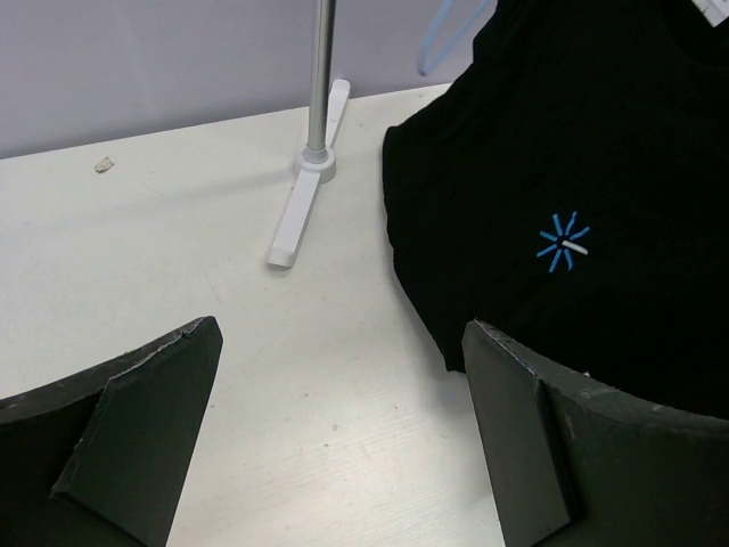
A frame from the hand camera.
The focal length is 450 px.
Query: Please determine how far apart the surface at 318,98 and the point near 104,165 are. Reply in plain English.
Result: ~32.5 cm
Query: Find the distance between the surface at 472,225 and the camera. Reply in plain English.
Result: Estimated at 47.5 cm.
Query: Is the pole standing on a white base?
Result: Yes, the pole rises from a white base.
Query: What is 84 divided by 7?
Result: 12
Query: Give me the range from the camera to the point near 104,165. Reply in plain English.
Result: Somewhere near 62.2 cm.
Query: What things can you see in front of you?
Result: I can see a black garment with a small blue and white design, a metal pole on a white base, a blue loop, a tiny scrap and my two dark gripper fingers on a white surface.
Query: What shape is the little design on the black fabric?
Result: It is a starburst, with short lines spreading out from a centre.
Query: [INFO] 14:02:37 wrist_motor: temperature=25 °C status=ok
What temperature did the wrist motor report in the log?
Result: The wrist motor reported 25 °C.
